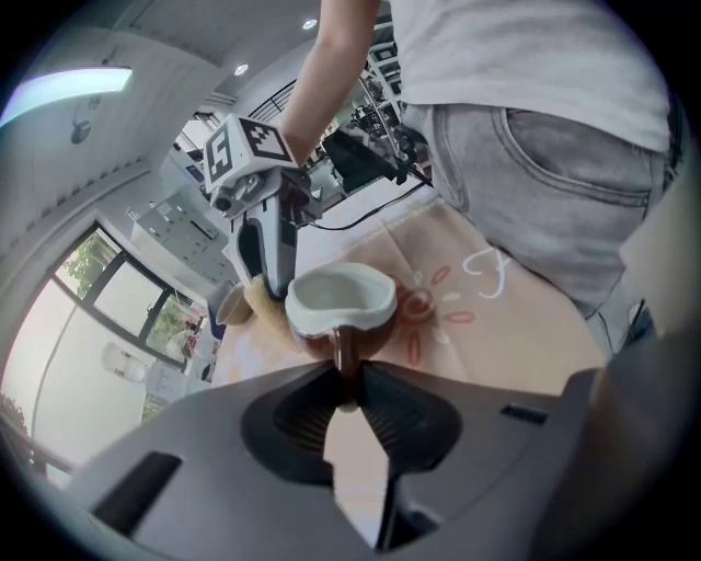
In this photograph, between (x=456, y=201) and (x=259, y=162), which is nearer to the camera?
(x=259, y=162)

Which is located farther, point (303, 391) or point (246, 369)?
point (246, 369)

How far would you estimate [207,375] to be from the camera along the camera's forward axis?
137.1cm

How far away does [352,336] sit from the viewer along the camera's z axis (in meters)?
0.108

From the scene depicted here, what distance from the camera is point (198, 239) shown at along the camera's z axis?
65.71 inches

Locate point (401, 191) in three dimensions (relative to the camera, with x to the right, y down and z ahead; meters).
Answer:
(0.118, -0.196, 0.329)

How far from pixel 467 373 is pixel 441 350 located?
3.0cm

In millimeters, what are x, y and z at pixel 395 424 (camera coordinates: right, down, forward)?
(23, 70, 63)

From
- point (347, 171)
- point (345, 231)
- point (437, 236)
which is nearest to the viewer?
point (437, 236)

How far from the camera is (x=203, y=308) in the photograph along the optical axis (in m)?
1.860

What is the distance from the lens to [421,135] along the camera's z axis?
0.155 m

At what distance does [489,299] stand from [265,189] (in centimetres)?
24.6

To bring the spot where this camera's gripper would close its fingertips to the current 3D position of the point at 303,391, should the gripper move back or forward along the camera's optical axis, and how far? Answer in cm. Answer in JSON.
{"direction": "back", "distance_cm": 4.3}

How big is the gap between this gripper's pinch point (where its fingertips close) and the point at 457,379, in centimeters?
9.0

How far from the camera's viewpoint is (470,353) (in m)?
0.118

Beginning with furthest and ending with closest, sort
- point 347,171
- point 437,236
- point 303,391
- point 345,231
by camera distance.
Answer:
point 347,171 > point 345,231 > point 437,236 > point 303,391

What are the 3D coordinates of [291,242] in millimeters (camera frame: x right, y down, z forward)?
(-57, -38, 163)

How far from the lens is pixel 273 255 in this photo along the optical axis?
14.8 cm

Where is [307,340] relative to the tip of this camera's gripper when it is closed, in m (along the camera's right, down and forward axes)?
(-0.038, -0.009, 0.005)

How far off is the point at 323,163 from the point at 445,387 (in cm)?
462.3

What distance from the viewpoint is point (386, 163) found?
173 millimetres

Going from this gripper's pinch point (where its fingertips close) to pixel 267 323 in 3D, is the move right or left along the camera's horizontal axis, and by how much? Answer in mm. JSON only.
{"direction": "left", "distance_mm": 88}

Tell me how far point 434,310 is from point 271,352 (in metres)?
0.249

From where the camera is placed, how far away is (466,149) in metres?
0.097

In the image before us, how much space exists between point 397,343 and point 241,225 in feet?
0.704

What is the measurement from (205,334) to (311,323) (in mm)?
2300
